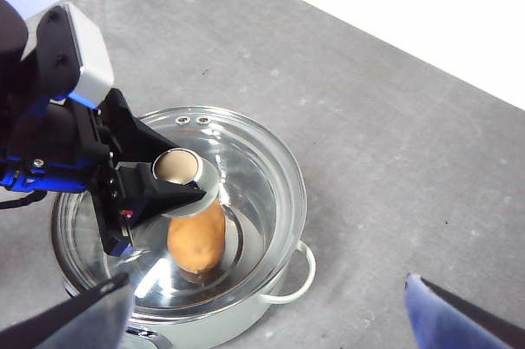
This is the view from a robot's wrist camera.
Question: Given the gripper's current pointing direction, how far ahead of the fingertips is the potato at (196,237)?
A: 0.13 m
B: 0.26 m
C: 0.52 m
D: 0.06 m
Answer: B: 0.26 m

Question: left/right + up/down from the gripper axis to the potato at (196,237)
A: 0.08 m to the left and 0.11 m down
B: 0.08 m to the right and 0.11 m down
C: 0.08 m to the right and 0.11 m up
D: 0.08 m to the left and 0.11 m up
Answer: A: 0.08 m to the left and 0.11 m down

